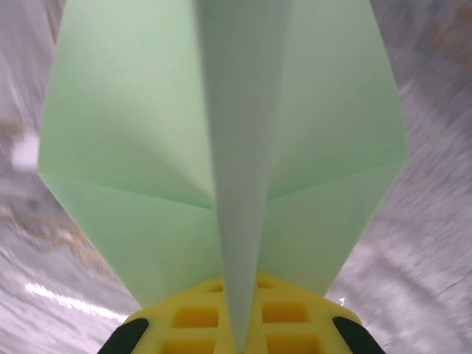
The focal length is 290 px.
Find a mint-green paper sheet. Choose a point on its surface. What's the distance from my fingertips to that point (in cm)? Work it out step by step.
Where the fingertips would meet: at (240, 286), depth ~ 9.3 cm
Mint-green paper sheet: at (223, 136), depth ~ 9.9 cm
Ahead = object depth - fingertip depth = 9.9 - 9.3 = 0.6 cm
Right of the fingertips ~ -0.6 cm
Down from the fingertips ~ -5.0 cm
Straight-line distance = sqrt(ahead**2 + right**2 + down**2) = sqrt(0.6**2 + (-0.6)**2 + (-5.0)**2) = 5.1 cm
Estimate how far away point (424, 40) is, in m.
0.092
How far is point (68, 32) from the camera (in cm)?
10.1
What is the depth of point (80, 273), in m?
0.133
